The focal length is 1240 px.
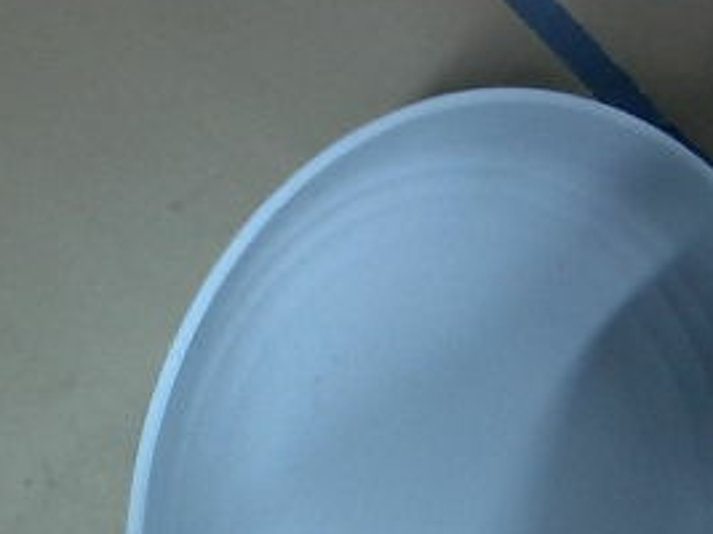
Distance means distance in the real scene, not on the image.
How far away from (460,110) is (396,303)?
4.8cm

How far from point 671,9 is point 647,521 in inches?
5.33

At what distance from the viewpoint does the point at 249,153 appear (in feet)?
1.15

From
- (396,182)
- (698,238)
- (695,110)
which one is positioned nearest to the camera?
(396,182)

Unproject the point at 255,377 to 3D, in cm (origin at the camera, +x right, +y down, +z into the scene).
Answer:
(-2.2, 2.4, 27.2)

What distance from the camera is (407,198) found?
28.5 centimetres

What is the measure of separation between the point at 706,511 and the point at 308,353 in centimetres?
10.9

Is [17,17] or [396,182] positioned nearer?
[396,182]

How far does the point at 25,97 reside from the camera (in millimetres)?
351

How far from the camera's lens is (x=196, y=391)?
0.26 m

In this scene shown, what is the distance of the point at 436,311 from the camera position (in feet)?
0.98

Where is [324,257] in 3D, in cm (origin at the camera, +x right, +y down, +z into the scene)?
(-0.7, -0.2, 27.7)

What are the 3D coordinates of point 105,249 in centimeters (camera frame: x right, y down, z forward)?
(-7.2, -0.5, 35.2)

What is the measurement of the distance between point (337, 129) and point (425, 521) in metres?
0.11

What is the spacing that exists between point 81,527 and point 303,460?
0.335ft

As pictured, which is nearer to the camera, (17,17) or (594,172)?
(594,172)

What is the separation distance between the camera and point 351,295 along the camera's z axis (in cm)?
28.4

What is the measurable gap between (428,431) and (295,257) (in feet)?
0.20

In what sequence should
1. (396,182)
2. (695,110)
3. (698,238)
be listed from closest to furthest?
(396,182) < (698,238) < (695,110)

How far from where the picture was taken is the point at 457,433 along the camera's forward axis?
30.4 cm

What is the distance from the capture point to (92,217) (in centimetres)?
35.2

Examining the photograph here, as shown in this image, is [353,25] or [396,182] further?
[353,25]

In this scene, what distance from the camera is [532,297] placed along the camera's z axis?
1.001 feet
